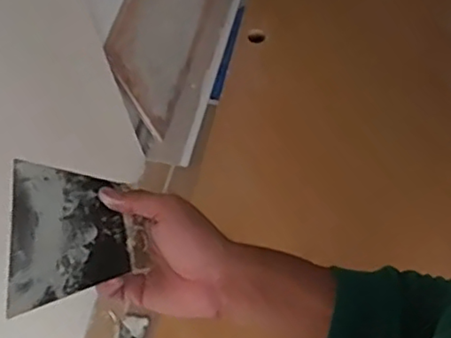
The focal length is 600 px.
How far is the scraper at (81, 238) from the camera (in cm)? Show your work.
Endpoints: (18, 159), (18, 316)
Actual size: about 12.4 cm
Apparent size = 316 - 159 = 157 px
Depth = focal length * actual size / apparent size = 600 * 12.4 / 157 = 47.4 cm
